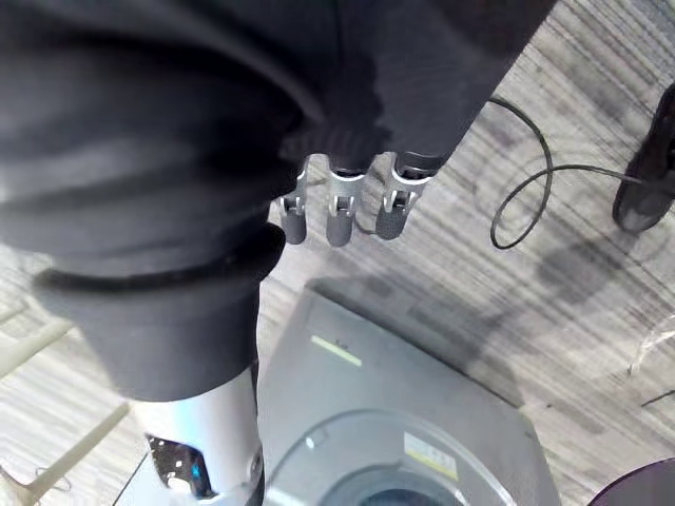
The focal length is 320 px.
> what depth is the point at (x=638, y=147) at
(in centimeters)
~43.4 centimeters
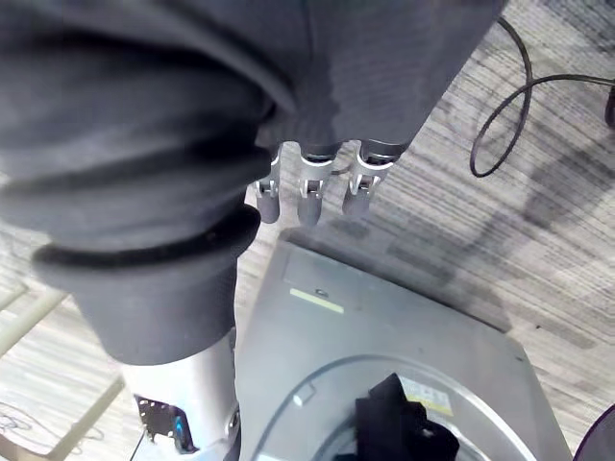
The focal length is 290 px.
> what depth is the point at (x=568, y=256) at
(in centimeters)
~52.9 centimeters
